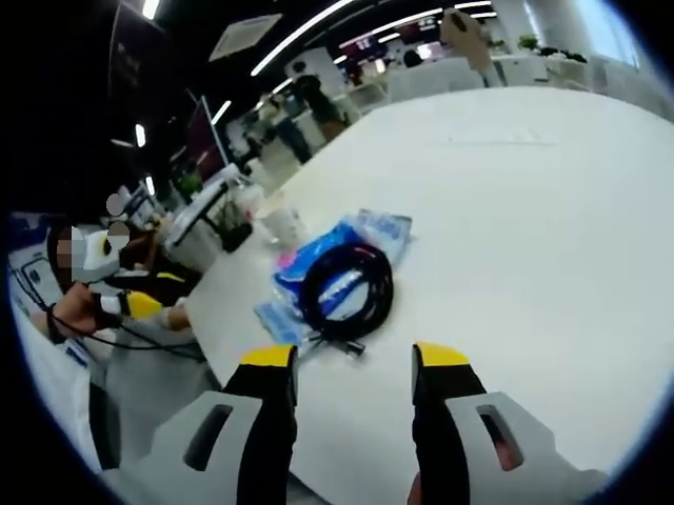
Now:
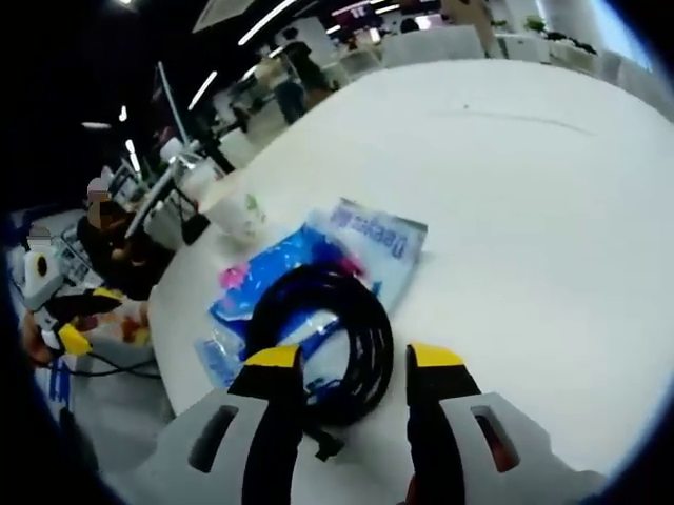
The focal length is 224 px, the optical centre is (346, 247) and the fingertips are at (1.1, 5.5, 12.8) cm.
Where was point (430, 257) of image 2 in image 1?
[417, 238]
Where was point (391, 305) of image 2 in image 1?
[392, 263]
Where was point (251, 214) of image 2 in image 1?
[295, 221]
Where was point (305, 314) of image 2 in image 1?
[340, 274]
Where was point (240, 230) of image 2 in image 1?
[287, 233]
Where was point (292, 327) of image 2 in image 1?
[329, 285]
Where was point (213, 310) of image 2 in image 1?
[276, 276]
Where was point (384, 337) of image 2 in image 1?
[388, 279]
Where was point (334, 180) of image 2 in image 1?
[354, 195]
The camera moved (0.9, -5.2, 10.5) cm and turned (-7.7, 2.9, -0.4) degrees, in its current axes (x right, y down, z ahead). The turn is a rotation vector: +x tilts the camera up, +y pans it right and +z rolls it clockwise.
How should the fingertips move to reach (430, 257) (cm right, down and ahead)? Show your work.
Same point in image 1: (417, 238)
Lens distortion: small
With the camera's turn undone = (417, 238) rotated by (7.7, -2.9, 0.4) degrees = (406, 208)
Shift in y = 208 - 257 = -49 px
Pixels from centre = 208 - 247 = -39 px
Depth = (focal length * move down - pixels from centre * move ahead) / shift = (224 * (-5.2) - (-39) * 10.5) / (-49) = (-1164.8 - (-409.5)) / (-49) = -755.3 / (-49) = 15.4 cm
Right of the camera ≈ 6.0 cm
Down from the camera ≈ 0.7 cm
From the fingertips = (right, down, depth) - fingertips = (6.0, 0.7, 15.4) - (1.1, 5.5, 12.8) = (4.9, -4.8, 2.6) cm
Is that point where the fingertips would close? no
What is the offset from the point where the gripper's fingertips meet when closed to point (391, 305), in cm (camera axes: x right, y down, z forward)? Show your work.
Same point in image 1: (392, 263)
Lens distortion: small
With the camera's turn undone = (392, 263) rotated by (7.7, -2.9, 0.4) degrees = (380, 233)
Shift in y = 233 - 305 = -72 px
Pixels from centre = 233 - 247 = -14 px
Depth = (focal length * move down - pixels from centre * move ahead) / shift = (224 * (-5.2) - (-14) * 10.5) / (-72) = (-1164.8 - (-147)) / (-72) = -1017.8 / (-72) = 14.1 cm
Right of the camera ≈ 2.9 cm
Down from the camera ≈ 3.8 cm
From the fingertips = (right, down, depth) - fingertips = (2.9, 3.8, 14.1) - (1.1, 5.5, 12.8) = (1.8, -1.7, 1.3) cm
Is that point where the fingertips would close? maybe
